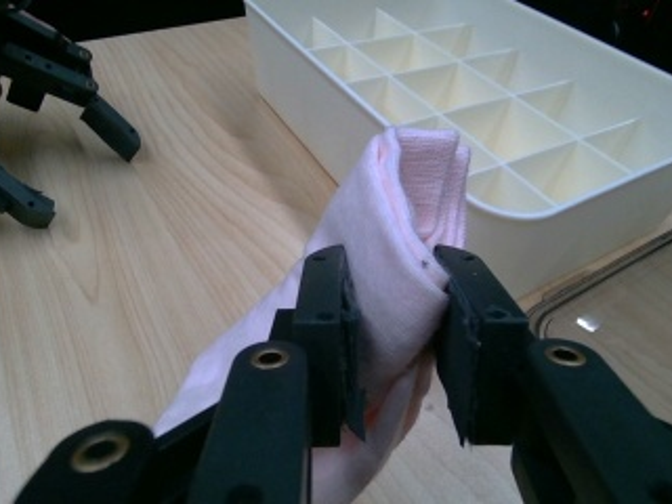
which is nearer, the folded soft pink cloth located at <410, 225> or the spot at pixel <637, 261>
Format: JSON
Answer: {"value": "folded soft pink cloth located at <410, 225>"}
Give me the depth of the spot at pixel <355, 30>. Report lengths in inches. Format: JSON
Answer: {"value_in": 15.8}
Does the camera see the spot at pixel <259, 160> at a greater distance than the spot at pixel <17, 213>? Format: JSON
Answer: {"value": true}
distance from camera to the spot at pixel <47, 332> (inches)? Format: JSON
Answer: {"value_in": 8.6}
